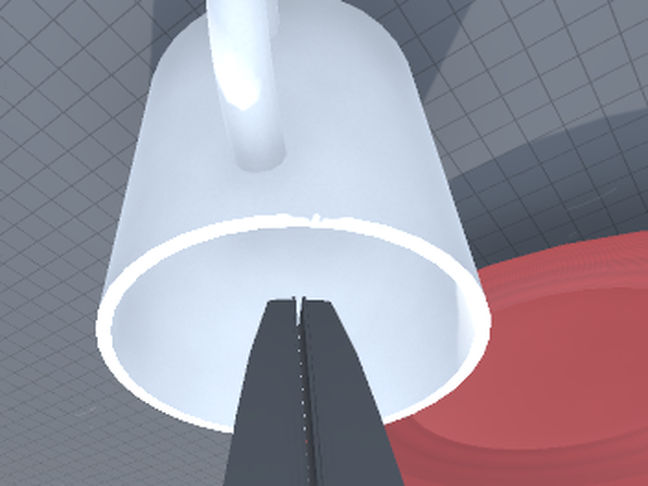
- the mug at (x=317, y=179) distance to camera: 4 in
- the plate at (x=626, y=376) depth from viewpoint: 12 in
- estimated depth of the spot at (x=381, y=113): 5 in
- more remote of the spot at (x=85, y=387) and the spot at (x=569, y=111): The spot at (x=85, y=387)
- camera depth of the spot at (x=146, y=210): 5 in
- the spot at (x=621, y=26) camera range: 7 in
- the spot at (x=636, y=183) depth from viewpoint: 9 in
